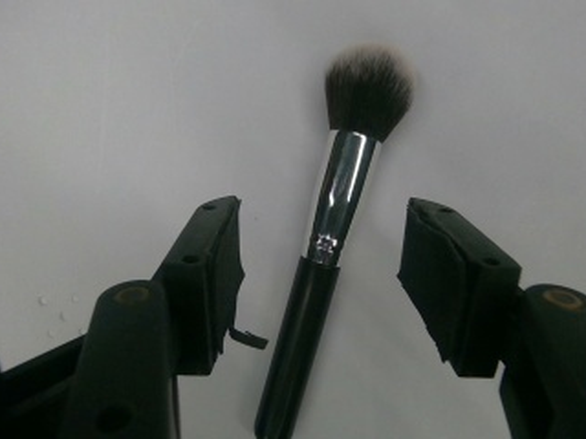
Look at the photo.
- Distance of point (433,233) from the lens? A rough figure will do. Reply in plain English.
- It's about 0.09 meters away.
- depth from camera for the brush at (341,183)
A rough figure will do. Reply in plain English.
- Approximately 0.15 meters.
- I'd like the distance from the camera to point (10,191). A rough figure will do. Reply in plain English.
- I'd estimate 0.17 meters.
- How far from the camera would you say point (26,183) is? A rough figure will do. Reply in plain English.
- Somewhere near 0.17 meters.
